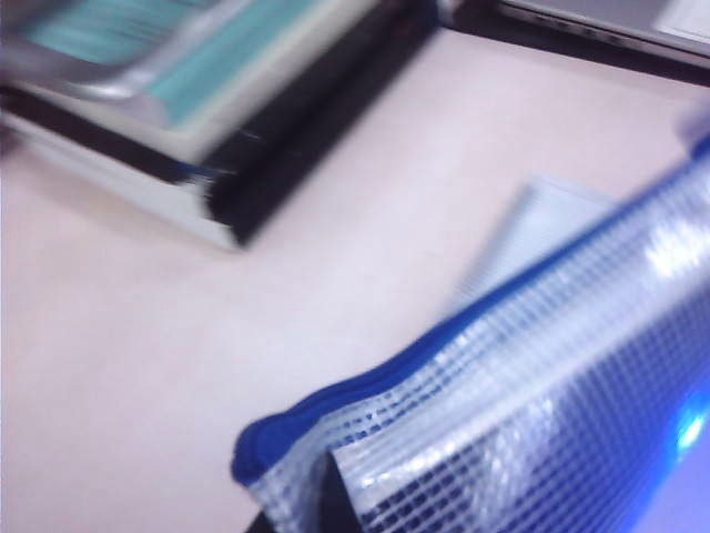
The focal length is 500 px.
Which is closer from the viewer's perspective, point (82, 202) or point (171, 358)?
point (171, 358)

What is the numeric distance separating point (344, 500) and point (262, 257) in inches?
9.86

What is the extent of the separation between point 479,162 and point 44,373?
300mm

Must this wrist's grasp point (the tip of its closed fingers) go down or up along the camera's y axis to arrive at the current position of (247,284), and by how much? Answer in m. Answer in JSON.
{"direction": "up", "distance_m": 0.028}

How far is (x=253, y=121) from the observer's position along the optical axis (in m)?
0.327

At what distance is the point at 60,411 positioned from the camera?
0.271 metres

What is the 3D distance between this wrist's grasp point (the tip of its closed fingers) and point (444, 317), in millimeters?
196

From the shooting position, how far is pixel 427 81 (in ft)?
1.350

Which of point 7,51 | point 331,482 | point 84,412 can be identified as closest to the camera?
point 331,482

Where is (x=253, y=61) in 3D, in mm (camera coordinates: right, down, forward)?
(-71, -132, 324)

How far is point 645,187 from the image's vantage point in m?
0.326

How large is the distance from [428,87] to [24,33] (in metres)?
0.282

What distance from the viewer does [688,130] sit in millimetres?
352

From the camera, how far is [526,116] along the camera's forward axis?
1.232 feet

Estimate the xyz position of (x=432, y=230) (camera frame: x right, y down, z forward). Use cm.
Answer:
(4.3, -2.4, 32.0)

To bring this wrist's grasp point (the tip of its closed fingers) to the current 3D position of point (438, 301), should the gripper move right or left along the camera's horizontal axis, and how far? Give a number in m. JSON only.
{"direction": "right", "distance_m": 0.052}

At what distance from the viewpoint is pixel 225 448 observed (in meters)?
0.252

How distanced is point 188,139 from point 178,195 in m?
0.034

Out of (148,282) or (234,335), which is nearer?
(234,335)

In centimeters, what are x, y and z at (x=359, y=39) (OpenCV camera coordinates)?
(-0.3, -17.3, 38.2)

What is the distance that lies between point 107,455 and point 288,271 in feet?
0.447

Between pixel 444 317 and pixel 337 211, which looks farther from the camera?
pixel 337 211

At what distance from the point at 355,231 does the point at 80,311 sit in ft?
0.575

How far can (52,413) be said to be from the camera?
0.271m

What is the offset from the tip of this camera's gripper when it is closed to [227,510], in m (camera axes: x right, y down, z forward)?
(-0.054, 0.074, 0.140)

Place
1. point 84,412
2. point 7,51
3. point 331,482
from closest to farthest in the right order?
1. point 331,482
2. point 84,412
3. point 7,51

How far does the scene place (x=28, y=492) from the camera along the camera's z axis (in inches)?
9.72
